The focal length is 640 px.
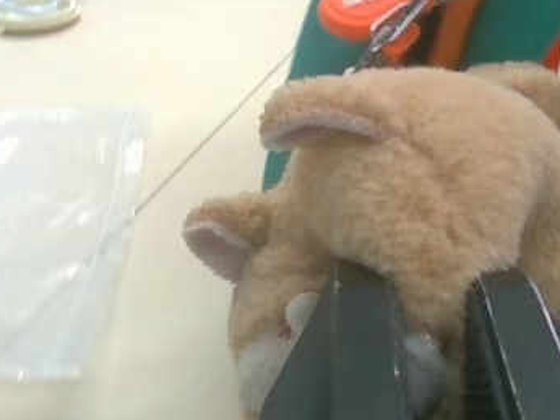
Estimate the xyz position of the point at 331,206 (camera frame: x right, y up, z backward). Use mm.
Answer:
(7, 0, -88)

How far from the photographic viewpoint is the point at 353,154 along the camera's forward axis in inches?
3.44

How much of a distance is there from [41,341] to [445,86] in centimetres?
29.0

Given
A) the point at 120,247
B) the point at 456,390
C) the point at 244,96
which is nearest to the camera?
the point at 456,390

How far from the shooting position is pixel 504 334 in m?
0.068

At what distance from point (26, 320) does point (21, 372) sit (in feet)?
0.108

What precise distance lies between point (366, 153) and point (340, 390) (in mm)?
35

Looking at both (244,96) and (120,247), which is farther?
(244,96)

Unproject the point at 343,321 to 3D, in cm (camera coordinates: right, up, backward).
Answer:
(0.7, -1.2, -7.0)

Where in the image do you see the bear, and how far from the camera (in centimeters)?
(456,185), 8.4 centimeters

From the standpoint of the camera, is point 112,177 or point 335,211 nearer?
point 335,211

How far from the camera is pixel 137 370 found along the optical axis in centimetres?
31.5

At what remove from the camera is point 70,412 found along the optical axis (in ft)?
0.979

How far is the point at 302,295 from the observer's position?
0.305 ft

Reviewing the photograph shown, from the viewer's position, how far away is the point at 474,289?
77 mm

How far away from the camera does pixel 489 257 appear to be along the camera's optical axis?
81 millimetres

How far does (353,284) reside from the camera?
76 mm

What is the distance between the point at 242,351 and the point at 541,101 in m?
0.075
